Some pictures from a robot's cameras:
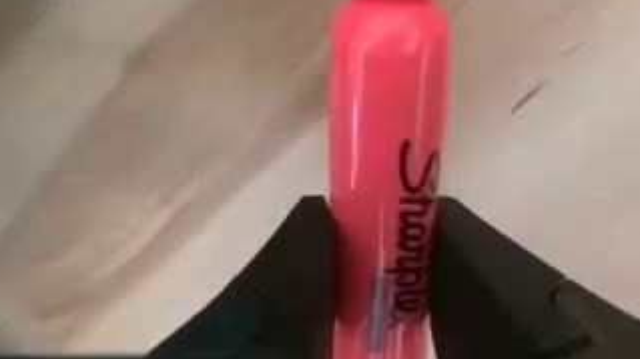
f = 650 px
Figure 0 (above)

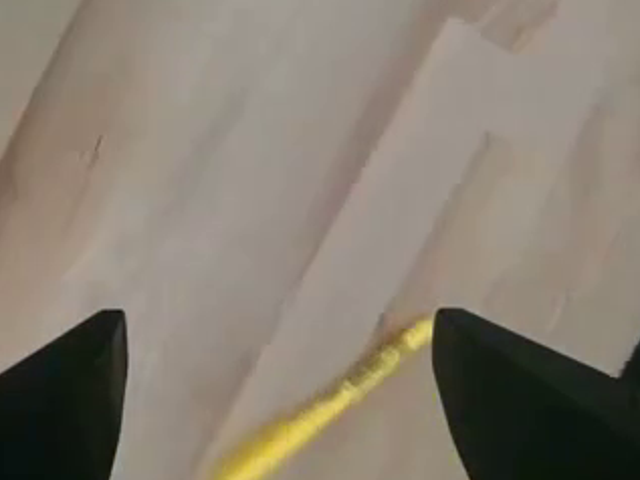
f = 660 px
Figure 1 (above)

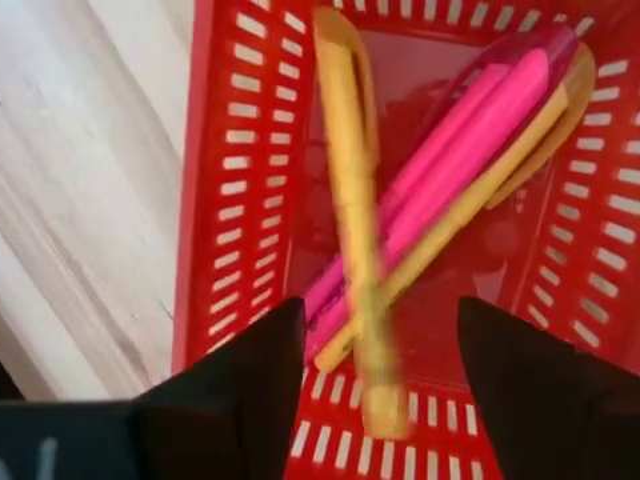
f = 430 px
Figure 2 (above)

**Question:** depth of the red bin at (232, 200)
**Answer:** Approx. 4.8 in

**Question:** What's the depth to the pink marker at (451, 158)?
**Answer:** Approx. 5.1 in

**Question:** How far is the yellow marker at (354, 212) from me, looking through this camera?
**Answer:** Approx. 5.4 in

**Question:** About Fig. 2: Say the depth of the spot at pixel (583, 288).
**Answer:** Approx. 4.5 in

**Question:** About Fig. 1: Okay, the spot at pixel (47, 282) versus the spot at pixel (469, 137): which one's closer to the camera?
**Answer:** The spot at pixel (47, 282)

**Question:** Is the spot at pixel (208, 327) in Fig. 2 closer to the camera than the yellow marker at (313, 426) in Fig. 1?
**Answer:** Yes

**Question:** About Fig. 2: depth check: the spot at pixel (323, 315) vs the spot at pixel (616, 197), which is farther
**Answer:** The spot at pixel (323, 315)

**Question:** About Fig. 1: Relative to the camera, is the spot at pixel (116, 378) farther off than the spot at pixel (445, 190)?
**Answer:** No

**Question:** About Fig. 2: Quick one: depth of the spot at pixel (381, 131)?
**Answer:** Approx. 5.8 in

